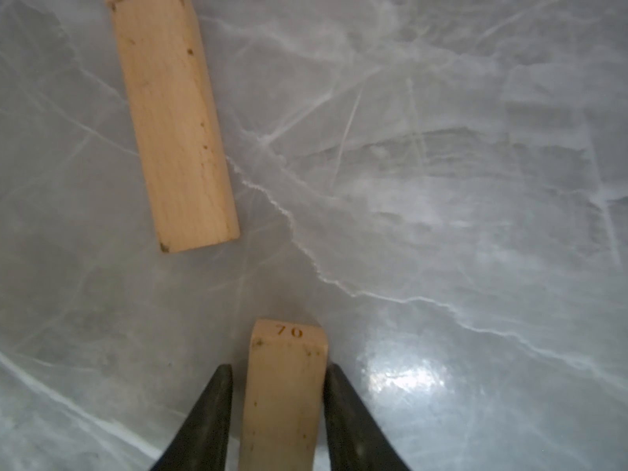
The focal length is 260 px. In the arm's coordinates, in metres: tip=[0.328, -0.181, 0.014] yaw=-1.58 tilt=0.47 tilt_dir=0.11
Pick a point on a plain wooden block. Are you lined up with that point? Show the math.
Plain wooden block: pixel (287, 367)
Where the gripper would land: (276, 381)
Error right in the picture ≈ 0.004 m
Error up in the picture ≈ 0.011 m
Picture right, in the arm's axes = (cos(yaw), sin(yaw)) = (cos(-1.58), sin(-1.58)) = (-0.009, -1.000)
Picture up, in the arm's axes = (-sin(yaw), cos(yaw)) = (1.000, -0.009)
Move = error right × picture right + error up × picture up = 0.004 × (-0.009, -1.000) + 0.011 × (1.000, -0.009) = (0.011, -0.004) m
Goal = tip + move = (0.328, -0.181) + (0.011, -0.004) = (0.339, -0.185) m
Distance to move = √(0.011² + (-0.004)²) = 0.012 m
Lined up (within 0.02 m)? 0.012 < 0.02, so yes
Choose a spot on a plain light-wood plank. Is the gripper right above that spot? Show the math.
Plain light-wood plank: pixel (158, 40)
Where the gripper would land: (276, 381)
Error right in the picture ≈ -0.035 m
Error up in the picture ≈ 0.107 m
Picture right, in the arm's axes = (cos(yaw), sin(yaw)) = (cos(-1.58), sin(-1.58)) = (-0.009, -1.000)
Picture up, in the arm's axes = (-sin(yaw), cos(yaw)) = (1.000, -0.009)
Move = error right × picture right + error up × picture up = -0.035 × (-0.009, -1.000) + 0.107 × (1.000, -0.009) = (0.107, 0.034) m
Goal = tip + move = (0.328, -0.181) + (0.107, 0.034) = (0.435, -0.147) m
Distance to move = √(0.107² + 0.034²) = 0.112 m
Lined up (within 0.02 m)? 0.112 ≥ 0.02, so no
